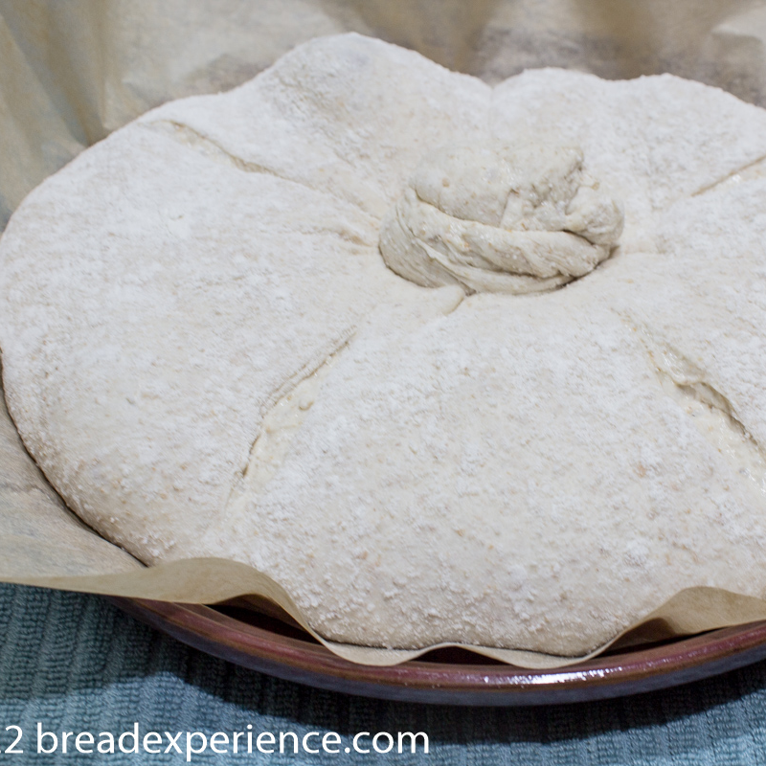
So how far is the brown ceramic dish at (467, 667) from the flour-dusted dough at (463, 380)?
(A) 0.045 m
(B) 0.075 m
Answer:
(B) 0.075 m
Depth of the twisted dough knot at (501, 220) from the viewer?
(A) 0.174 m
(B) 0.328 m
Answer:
(B) 0.328 m
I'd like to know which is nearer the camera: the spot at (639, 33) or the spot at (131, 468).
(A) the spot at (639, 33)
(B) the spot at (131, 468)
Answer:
(B) the spot at (131, 468)
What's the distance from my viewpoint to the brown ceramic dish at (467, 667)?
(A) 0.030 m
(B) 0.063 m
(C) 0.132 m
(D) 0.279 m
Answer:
(D) 0.279 m
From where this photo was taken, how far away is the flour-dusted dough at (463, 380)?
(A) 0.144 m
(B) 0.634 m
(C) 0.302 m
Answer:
(C) 0.302 m
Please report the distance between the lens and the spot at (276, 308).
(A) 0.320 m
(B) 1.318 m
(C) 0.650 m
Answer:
(A) 0.320 m
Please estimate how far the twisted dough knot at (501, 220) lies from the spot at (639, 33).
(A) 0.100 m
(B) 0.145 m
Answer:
(B) 0.145 m
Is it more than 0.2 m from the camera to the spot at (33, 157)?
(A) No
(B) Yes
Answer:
(B) Yes
